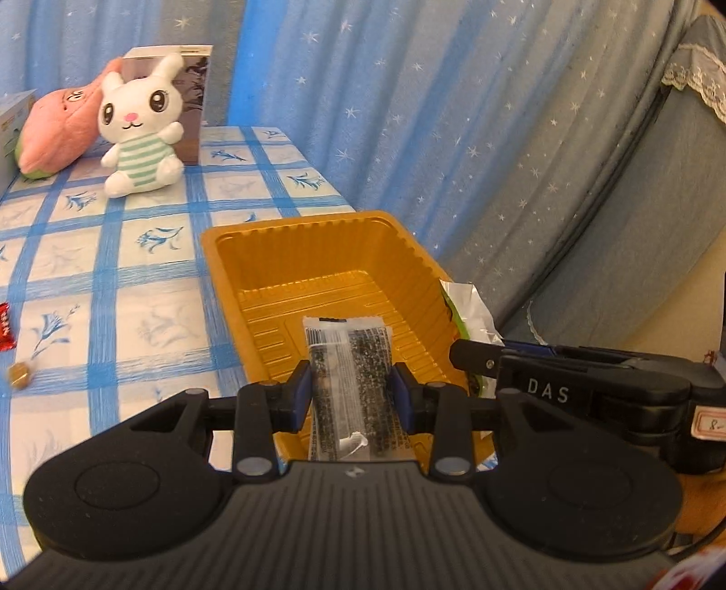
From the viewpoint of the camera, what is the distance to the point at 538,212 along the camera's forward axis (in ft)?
3.322

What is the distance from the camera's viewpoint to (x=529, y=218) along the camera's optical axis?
103.6 centimetres

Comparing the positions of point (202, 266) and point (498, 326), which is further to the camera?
point (498, 326)

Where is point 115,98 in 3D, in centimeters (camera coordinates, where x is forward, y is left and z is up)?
(31.1, 31.3, 24.9)

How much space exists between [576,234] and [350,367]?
1.173 m

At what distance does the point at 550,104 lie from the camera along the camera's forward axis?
0.776 metres

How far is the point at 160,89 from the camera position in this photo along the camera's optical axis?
0.332 metres

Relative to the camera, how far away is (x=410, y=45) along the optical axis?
1.916 feet

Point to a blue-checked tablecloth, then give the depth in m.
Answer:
(136, 282), 0.300 m

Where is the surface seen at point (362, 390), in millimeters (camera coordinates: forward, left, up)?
(146, -4, -46)

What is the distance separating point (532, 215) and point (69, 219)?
3.991 ft

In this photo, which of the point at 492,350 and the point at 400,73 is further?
the point at 400,73

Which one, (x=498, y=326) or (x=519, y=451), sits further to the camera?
(x=498, y=326)

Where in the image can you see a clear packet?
[347, 372]

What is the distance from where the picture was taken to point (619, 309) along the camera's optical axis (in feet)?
2.775

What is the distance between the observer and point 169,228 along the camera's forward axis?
1.199 feet

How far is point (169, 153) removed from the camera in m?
0.382

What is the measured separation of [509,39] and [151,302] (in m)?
0.934

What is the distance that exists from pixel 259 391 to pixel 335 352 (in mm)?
63

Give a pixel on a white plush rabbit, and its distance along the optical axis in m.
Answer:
(139, 123), 0.333 m

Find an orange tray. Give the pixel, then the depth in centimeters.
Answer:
[254,236], 31.2 centimeters
